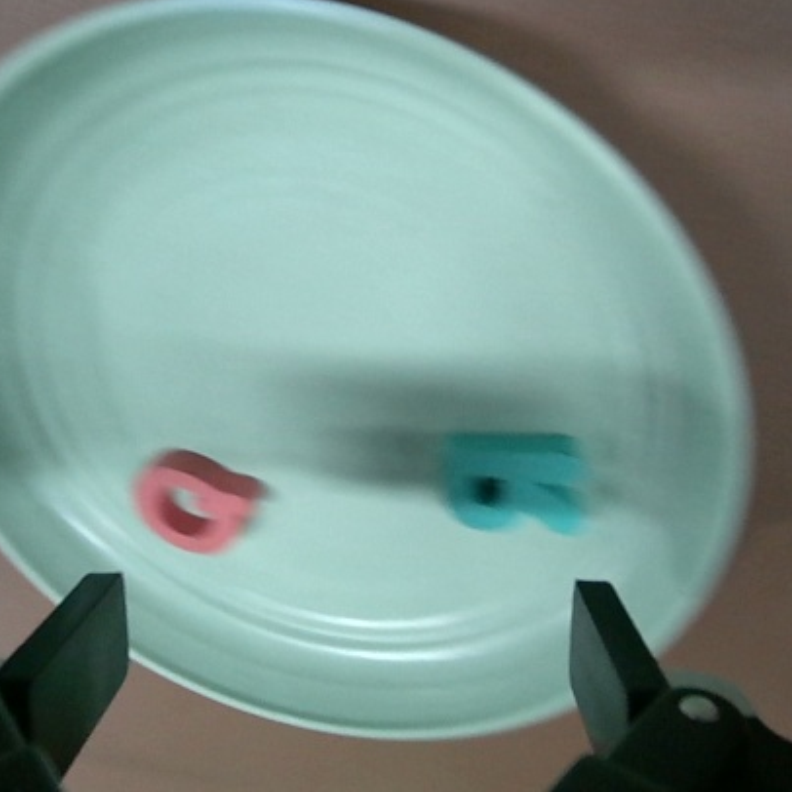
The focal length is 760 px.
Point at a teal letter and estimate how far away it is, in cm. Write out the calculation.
Pixel: (514, 482)
Opposite edges: (443, 483), (590, 483)
Apparent span = 590 - 443 = 147 px
Physical span: about 3.6 cm
Distance from the camera = focal length * physical span / apparent span = 760 * 3.6 / 147 = 18.6 cm
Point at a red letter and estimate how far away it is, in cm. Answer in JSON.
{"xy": [198, 502], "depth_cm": 21.0}
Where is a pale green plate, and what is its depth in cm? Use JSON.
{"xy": [258, 205], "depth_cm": 17.3}
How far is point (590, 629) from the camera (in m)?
0.135
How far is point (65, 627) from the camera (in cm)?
12.6
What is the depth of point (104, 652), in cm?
13.9
